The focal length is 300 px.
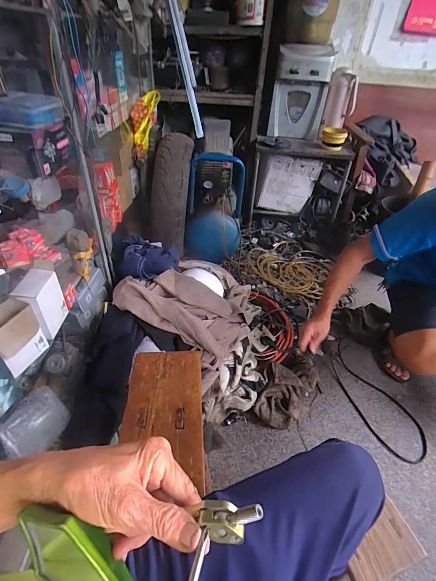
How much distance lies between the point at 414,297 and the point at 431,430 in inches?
17.74

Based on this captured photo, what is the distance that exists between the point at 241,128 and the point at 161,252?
1.309 metres

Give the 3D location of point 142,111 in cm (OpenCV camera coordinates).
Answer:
(-33.9, -79.8, 135.4)

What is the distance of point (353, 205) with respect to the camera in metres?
1.902

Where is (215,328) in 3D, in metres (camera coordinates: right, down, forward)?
(-0.007, 0.114, 0.900)

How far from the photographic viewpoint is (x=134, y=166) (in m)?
1.305

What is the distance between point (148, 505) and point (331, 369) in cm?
107.8

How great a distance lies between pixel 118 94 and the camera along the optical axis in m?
1.161

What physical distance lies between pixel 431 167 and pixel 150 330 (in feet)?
6.091

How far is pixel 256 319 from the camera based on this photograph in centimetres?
118.4

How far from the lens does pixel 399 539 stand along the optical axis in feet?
2.041

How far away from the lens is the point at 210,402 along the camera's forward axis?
883mm

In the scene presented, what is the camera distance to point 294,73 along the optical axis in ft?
5.686

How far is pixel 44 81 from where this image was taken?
0.803m

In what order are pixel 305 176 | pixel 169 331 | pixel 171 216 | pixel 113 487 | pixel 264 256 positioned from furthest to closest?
pixel 305 176
pixel 264 256
pixel 171 216
pixel 169 331
pixel 113 487

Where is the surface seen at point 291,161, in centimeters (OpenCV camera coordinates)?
(42.7, -75.2, 176.6)

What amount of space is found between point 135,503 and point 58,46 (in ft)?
2.895

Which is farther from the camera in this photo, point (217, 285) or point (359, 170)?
point (359, 170)

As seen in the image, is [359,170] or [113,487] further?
[359,170]

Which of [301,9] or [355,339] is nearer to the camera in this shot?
[355,339]

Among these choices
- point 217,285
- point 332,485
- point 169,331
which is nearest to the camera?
point 332,485

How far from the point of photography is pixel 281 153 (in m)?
1.757

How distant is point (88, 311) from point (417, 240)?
1.004 metres
